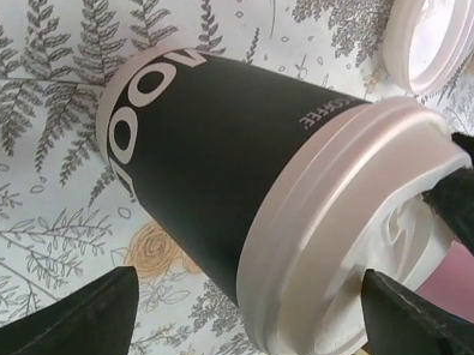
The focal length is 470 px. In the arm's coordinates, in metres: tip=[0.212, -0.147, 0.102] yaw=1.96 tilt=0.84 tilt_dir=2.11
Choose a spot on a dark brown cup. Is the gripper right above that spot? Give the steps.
Dark brown cup: at (215, 146)
Spot straight below the gripper: (249, 279)
Gap right in the image ≈ 0.007 m, after correcting for the viewing angle (in raw pixels, the point is left of the landing spot)
Gap up in the image ≈ 0.037 m
Image right, in the arm's axes = (cos(yaw), sin(yaw)) = (cos(1.96), sin(1.96)) = (-0.379, 0.925)
Image up, in the arm's axes = (-sin(yaw), cos(yaw)) = (-0.925, -0.379)
Move = gap right × image right + gap up × image up = 0.007 × (-0.379, 0.925) + 0.037 × (-0.925, -0.379) = (-0.037, -0.008) m
Target = tip + move = (0.212, -0.147) + (-0.037, -0.008) = (0.175, -0.155) m
Distance to move = √((-0.037)² + (-0.008)²) = 0.038 m
Lined up (within 0.02 m)? 0.038 ≥ 0.02, so no
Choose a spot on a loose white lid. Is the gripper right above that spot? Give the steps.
Loose white lid: at (437, 20)
Spot straight below the gripper: (249, 279)
Gap right in the image ≈ 0.261 m
Gap up in the image ≈ -0.007 m, after correcting for the viewing angle (in raw pixels, the point is above the landing spot)
Image right, in the arm's axes = (cos(yaw), sin(yaw)) = (cos(1.96), sin(1.96)) = (-0.379, 0.925)
Image up, in the arm's axes = (-sin(yaw), cos(yaw)) = (-0.925, -0.379)
Move = gap right × image right + gap up × image up = 0.261 × (-0.379, 0.925) + (-0.007) × (-0.925, -0.379) = (-0.092, 0.244) m
Target = tip + move = (0.212, -0.147) + (-0.092, 0.244) = (0.120, 0.097) m
Distance to move = √((-0.092)² + 0.244²) = 0.261 m
Lined up (within 0.02 m)? 0.261 ≥ 0.02, so no
